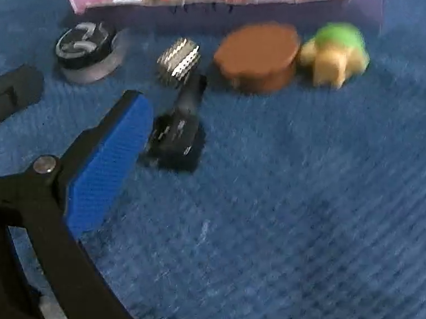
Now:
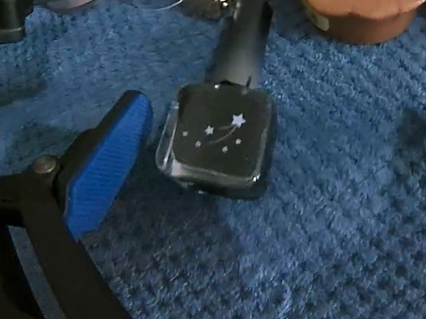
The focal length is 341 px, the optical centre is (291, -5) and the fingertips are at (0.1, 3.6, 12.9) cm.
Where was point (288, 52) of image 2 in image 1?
[215, 100]
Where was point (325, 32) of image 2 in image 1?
[237, 88]
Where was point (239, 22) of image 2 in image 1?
[186, 84]
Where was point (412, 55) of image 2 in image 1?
[289, 97]
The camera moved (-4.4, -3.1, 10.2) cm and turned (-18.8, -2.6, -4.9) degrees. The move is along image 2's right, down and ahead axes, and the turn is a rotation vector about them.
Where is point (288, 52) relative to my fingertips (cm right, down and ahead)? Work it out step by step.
Match in image 1: (215, 100)
Lens distortion: too large to triangulate
Depth by eye ≈ 13.7 cm
Right of the camera = (x - centre x) · depth / focal length = (288 - 291) · 13.7 / 341 = -0.1 cm
Down from the camera = (y - centre y) · depth / focal length = (52 - (-5)) · 13.7 / 341 = 2.3 cm
From the fingertips = (right, down, depth) - fingertips = (-0.1, 2.3, 13.7) - (0.1, 3.6, 12.9) = (-0.2, -1.3, 0.8) cm
Between the fingers? maybe
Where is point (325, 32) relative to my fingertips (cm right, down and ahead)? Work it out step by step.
Match in image 1: (237, 88)
Lens distortion: small
Without the rotation = (237, 88) rotated by (18.8, 2.6, 4.9) degrees = (252, -30)
Parallax in x = 252 - 325 = -73 px
Pixels from centre = 252 - 291 = -39 px
Depth = (focal length · move right - pixels from centre · move ahead) / parallax = (341 · (-4.4) - (-39) · 10.2) / (-73) = (-1500.4 - (-397.8)) / (-73) = -1102.6 / (-73) = 15.1 cm
Right of the camera = (x - centre x) · depth / focal length = (325 - 291) · 15.1 / 341 = 1.5 cm
Down from the camera = (y - centre y) · depth / focal length = (32 - (-5)) · 15.1 / 341 = 1.6 cm
From the fingertips = (right, down, depth) - fingertips = (1.5, 1.6, 15.1) - (0.1, 3.6, 12.9) = (1.4, -2.0, 2.2) cm
Between the fingers? no
